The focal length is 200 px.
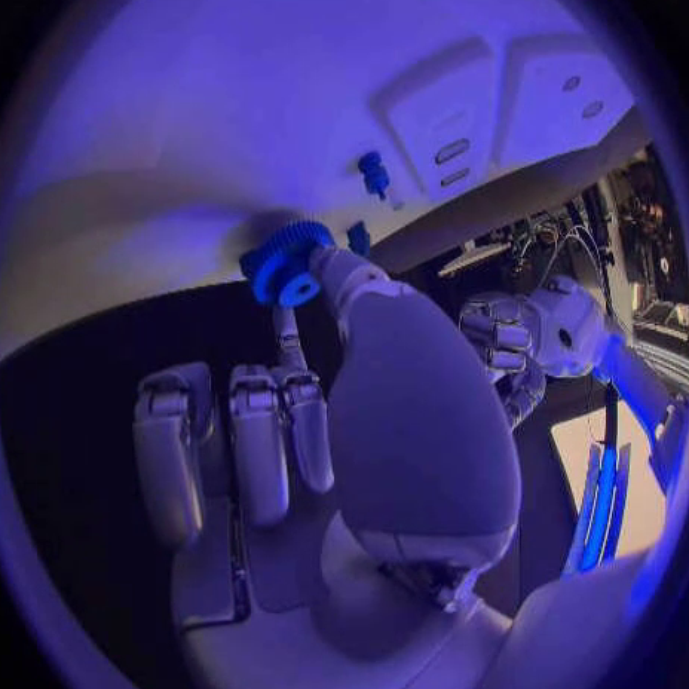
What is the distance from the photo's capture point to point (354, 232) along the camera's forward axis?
18.2 centimetres

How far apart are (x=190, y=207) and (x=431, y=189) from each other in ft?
0.573

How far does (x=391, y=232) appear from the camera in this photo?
23.2cm

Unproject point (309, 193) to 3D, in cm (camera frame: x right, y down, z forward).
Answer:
(-2.1, -7.3, 10.7)

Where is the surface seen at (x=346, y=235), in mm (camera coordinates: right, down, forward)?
(3, -89, 192)

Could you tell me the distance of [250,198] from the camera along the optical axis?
8.6cm

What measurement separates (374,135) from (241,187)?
68 millimetres

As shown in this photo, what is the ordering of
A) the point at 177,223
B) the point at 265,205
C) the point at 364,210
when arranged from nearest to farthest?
the point at 177,223, the point at 265,205, the point at 364,210

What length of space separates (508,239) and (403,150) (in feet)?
5.366

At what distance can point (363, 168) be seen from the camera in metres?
0.096

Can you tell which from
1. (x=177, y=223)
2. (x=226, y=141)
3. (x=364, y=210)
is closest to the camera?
(x=226, y=141)

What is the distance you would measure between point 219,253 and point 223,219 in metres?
0.036

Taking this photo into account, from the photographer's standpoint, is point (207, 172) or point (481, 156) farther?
point (481, 156)

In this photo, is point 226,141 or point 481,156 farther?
point 481,156

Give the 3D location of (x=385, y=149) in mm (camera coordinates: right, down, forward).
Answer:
(23, -86, 89)

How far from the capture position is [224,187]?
7.0cm

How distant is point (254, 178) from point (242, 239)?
0.053 m

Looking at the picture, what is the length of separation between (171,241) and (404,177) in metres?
0.153

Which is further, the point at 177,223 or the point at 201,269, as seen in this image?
the point at 201,269

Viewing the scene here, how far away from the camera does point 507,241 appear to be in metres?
1.108

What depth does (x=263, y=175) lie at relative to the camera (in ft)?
0.251

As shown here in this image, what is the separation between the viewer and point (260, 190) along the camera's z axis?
0.279 ft

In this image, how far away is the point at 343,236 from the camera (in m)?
0.195
